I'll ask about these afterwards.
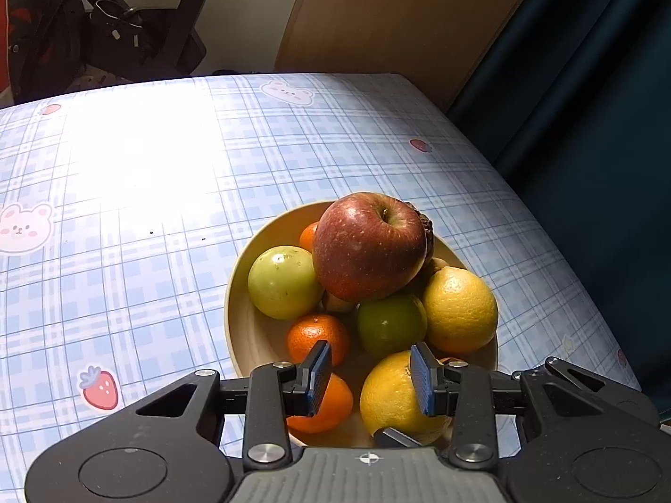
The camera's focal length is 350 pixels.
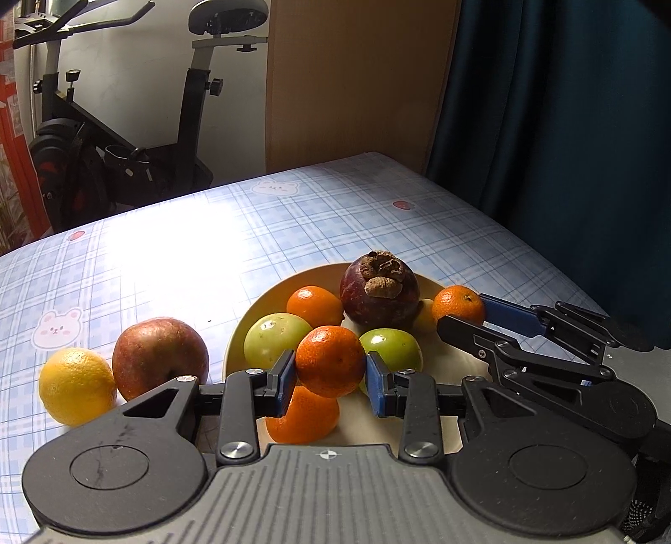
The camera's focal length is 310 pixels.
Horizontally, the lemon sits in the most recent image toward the left.
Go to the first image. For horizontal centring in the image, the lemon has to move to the left.
